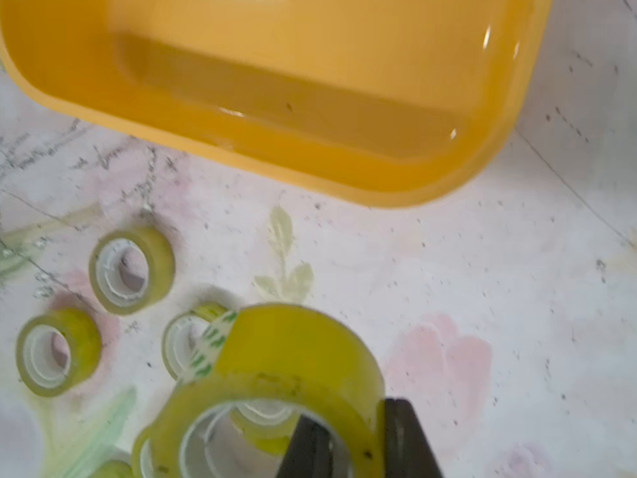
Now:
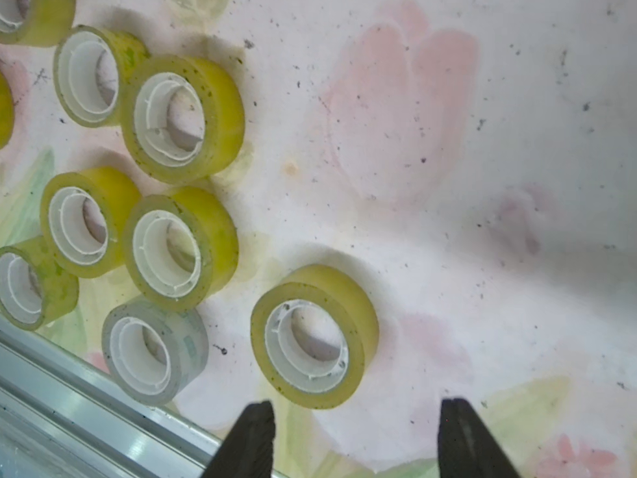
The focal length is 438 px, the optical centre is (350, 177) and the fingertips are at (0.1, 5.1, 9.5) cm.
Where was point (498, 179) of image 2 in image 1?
[509, 440]
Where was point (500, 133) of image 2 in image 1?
[509, 408]
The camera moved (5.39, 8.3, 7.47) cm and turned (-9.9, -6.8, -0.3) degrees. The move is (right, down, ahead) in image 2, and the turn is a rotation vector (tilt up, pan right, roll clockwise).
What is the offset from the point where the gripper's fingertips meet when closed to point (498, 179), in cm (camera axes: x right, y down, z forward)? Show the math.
Same point in image 1: (509, 440)
Lens distortion: small, but non-square pixels can throw off triangulation
Estimated depth ≈ 14.9 cm
Right of the camera = (x − centre x) × depth / focal length = (498 − 350) × 14.9 / 438 = 5.0 cm
Down from the camera = (y − centre y) × depth / focal length = (179 − 177) × 14.9 / 438 = 0.1 cm
Offset = (right, down, depth) − fingertips = (5.0, 0.1, 14.9) − (0.1, 5.1, 9.5) = (4.9, -5.0, 5.4) cm
If I closed now, would that point be between the fingertips? no
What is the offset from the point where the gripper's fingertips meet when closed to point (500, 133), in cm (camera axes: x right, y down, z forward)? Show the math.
Same point in image 1: (509, 408)
Lens distortion: small, but non-square pixels can throw off triangulation
Estimated depth ≈ 14.6 cm
Right of the camera = (x − centre x) × depth / focal length = (500 − 350) × 14.6 / 438 = 5.0 cm
Down from the camera = (y − centre y) × depth / focal length = (133 − 177) × 14.6 / 438 = -1.5 cm
Offset = (right, down, depth) − fingertips = (5.0, -1.5, 14.6) − (0.1, 5.1, 9.5) = (4.9, -6.6, 5.1) cm
If I closed now, would that point be between the fingertips? no
